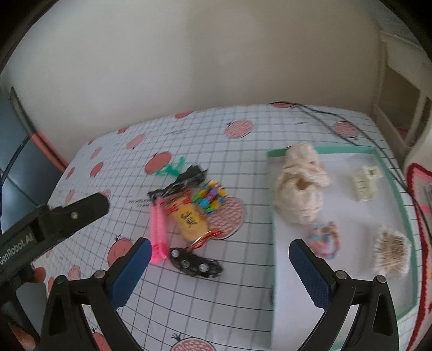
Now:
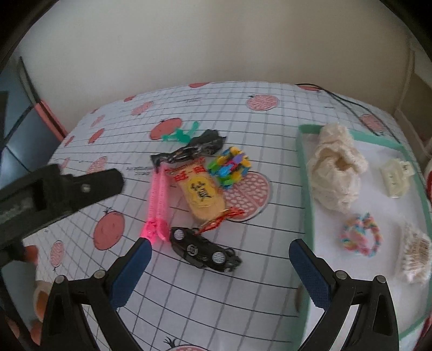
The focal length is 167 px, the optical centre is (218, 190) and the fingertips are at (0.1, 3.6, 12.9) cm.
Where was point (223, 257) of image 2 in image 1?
[207, 267]
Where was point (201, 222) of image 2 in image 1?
[191, 242]
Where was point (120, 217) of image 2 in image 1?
[129, 243]
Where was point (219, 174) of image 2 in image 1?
[202, 204]
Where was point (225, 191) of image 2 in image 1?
[209, 216]
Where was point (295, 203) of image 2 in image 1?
[264, 220]
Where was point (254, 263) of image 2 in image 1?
[234, 270]
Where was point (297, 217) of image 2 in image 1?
[266, 231]
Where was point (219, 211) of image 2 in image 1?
[203, 233]
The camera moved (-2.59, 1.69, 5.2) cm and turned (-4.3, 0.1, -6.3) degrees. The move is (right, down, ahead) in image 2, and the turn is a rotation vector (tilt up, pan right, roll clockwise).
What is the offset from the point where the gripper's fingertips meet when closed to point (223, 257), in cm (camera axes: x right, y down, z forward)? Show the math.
In image 1: (207, 267)
Lens distortion: too large to triangulate
Depth ≈ 12.7 cm
Right of the camera ≈ 0.4 cm
Down from the camera ≈ 5.4 cm
Offset = (right, down, depth) - fingertips = (0.4, 5.4, 12.7) - (0.1, 3.6, 12.9) = (0.3, 1.8, -0.2) cm
Between the fingers? maybe
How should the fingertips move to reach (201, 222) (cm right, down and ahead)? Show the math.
In image 1: (191, 242)
Lens distortion: too large to triangulate
Depth ≈ 15.8 cm
Right of the camera = (x - centre x) * depth / focal length = (201 - 218) * 15.8 / 167 = -1.6 cm
Down from the camera = (y - centre y) * depth / focal length = (222 - 190) * 15.8 / 167 = 3.0 cm
Offset = (right, down, depth) - fingertips = (-1.6, 3.0, 15.8) - (0.1, 3.6, 12.9) = (-1.7, -0.6, 2.9) cm
Between the fingers? no
